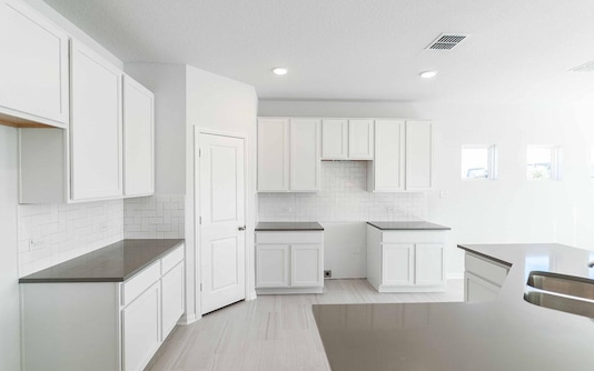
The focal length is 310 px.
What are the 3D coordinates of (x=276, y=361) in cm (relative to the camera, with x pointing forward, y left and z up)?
(247, 17, -143)

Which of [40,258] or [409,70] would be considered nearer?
[40,258]

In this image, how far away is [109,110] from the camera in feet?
7.62

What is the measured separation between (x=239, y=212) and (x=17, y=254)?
215 centimetres

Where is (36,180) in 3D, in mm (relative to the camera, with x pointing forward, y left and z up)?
(1869, 1605, 29)

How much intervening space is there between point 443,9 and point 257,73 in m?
1.94

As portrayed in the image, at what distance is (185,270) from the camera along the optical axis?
3112mm

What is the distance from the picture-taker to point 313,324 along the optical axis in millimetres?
3165

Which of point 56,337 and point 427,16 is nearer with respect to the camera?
point 56,337

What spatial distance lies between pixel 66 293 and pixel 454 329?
6.91 feet

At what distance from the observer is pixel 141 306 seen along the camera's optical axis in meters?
2.11

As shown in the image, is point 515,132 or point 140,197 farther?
point 515,132

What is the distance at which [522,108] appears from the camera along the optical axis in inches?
194

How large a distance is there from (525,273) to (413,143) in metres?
2.82

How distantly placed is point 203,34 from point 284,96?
6.42ft

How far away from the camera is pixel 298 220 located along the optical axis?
463 cm

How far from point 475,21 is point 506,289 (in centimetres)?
193

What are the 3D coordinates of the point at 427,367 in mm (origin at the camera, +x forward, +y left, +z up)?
(927, -391, -548)

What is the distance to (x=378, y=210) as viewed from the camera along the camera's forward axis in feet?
15.6

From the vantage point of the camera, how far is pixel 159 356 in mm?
2533

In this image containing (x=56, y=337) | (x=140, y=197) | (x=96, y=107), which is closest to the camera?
(x=56, y=337)

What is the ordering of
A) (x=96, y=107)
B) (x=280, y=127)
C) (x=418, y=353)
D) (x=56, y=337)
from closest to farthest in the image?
(x=418, y=353)
(x=56, y=337)
(x=96, y=107)
(x=280, y=127)

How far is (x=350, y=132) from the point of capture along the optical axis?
442 cm
